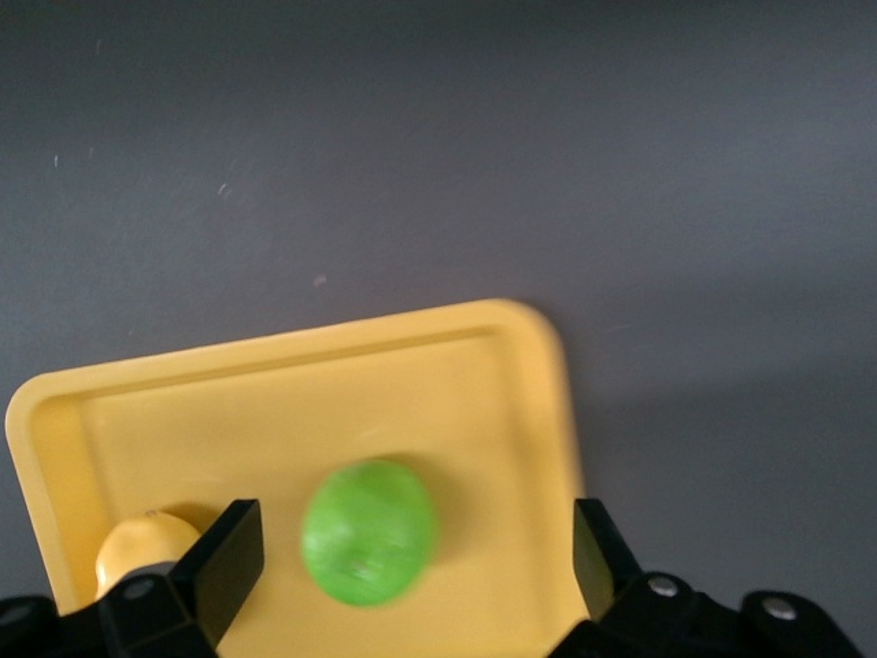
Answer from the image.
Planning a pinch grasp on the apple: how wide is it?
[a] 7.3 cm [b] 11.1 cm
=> a
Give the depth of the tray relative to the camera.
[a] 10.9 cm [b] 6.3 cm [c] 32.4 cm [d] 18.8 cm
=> c
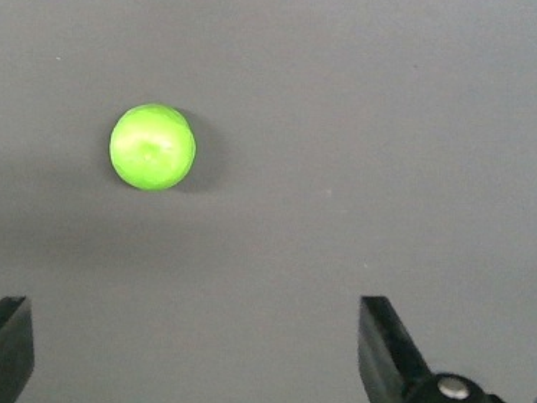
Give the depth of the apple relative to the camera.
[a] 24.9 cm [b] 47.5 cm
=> b
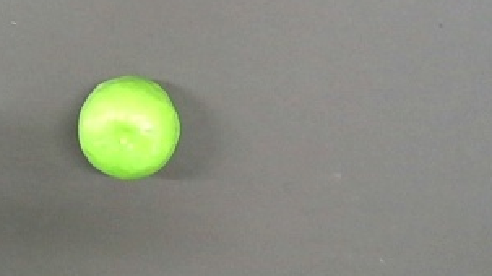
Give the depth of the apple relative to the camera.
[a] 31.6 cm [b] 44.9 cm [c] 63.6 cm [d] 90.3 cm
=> b
